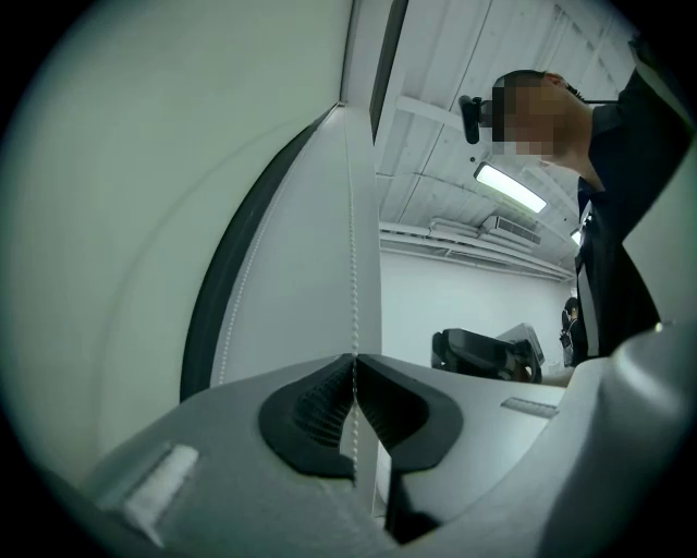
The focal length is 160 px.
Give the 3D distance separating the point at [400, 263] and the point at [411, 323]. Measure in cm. approximately 76.6 cm
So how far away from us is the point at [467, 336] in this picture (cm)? approximately 14.1 cm
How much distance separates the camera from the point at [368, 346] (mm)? approximately 210 mm
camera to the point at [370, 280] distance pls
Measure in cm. approximately 25.4 cm
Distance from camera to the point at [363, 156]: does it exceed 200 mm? yes
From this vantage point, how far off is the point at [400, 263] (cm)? approximately 206.9 cm
